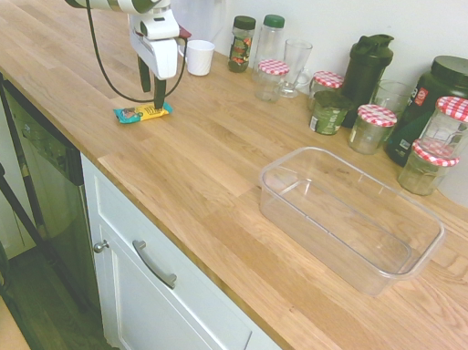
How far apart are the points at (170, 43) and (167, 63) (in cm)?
3.8
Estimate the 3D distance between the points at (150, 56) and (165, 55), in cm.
5.5
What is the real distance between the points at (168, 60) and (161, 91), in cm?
9.8
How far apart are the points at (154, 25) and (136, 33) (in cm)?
7.7
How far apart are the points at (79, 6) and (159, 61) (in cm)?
16.8
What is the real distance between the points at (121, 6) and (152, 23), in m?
0.085
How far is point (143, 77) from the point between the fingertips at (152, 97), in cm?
5.3
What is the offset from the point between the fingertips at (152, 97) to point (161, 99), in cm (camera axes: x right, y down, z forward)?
2.5, 1.2, -4.8
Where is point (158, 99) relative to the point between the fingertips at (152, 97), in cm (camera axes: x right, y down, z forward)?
1.9, 1.3, -5.1
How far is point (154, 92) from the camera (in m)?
0.788
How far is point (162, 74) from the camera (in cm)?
70.9
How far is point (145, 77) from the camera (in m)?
0.854
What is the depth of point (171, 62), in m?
0.703
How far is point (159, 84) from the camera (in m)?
0.767
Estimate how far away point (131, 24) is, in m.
0.713
